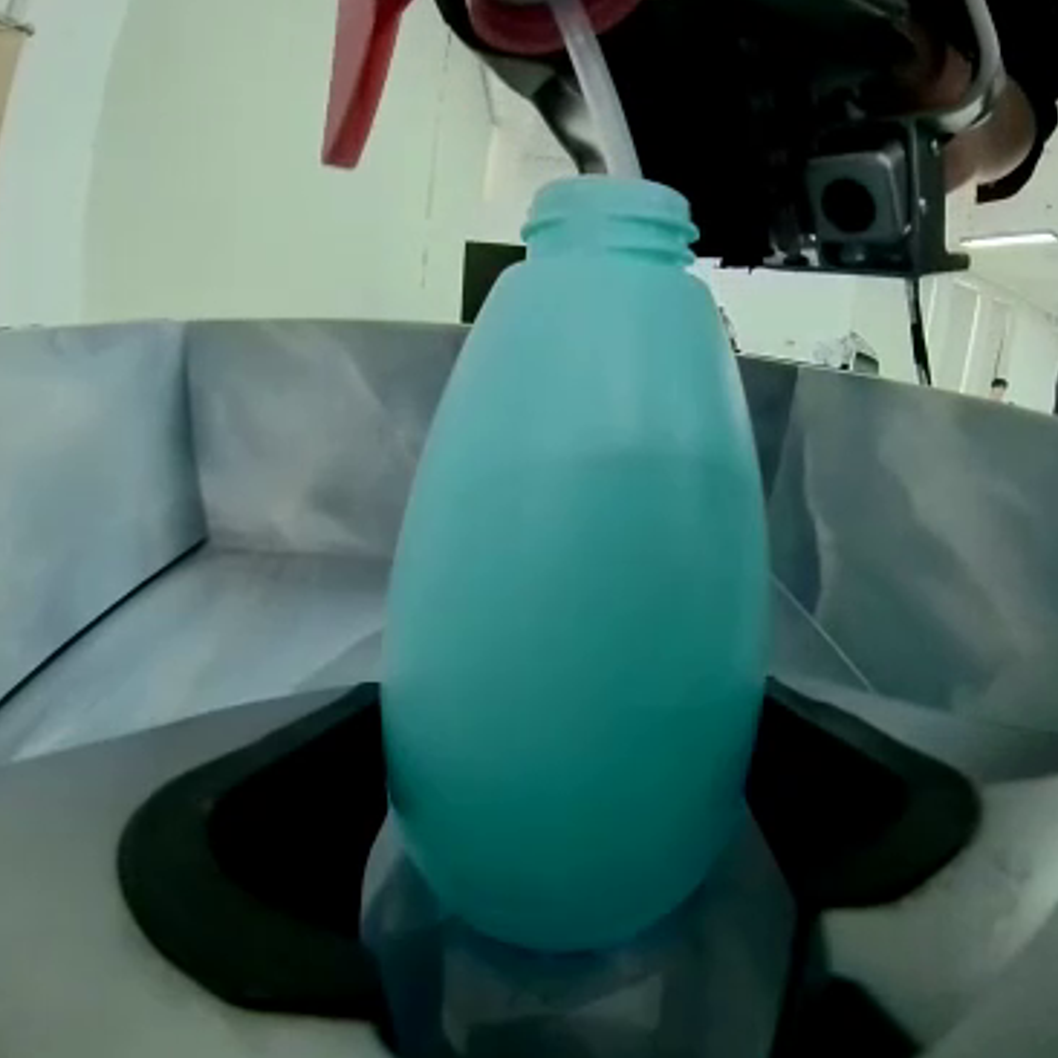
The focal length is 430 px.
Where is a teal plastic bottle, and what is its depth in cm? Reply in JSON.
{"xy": [576, 605], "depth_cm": 5.6}
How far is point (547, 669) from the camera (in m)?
0.056
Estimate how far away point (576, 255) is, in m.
0.066
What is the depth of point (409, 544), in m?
0.066
